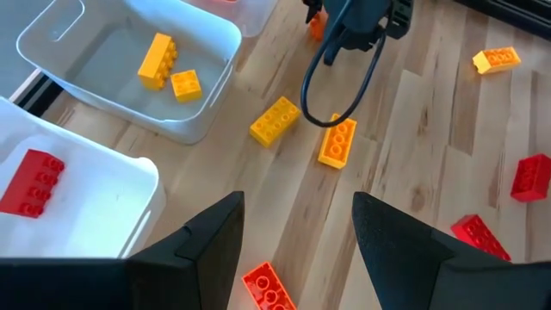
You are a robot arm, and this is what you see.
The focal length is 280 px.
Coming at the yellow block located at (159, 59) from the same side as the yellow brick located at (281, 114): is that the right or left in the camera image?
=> right
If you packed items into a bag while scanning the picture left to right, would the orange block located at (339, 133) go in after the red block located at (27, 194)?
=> yes
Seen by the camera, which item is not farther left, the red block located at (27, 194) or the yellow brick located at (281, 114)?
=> the yellow brick
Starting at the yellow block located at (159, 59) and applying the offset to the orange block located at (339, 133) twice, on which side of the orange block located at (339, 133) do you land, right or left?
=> right
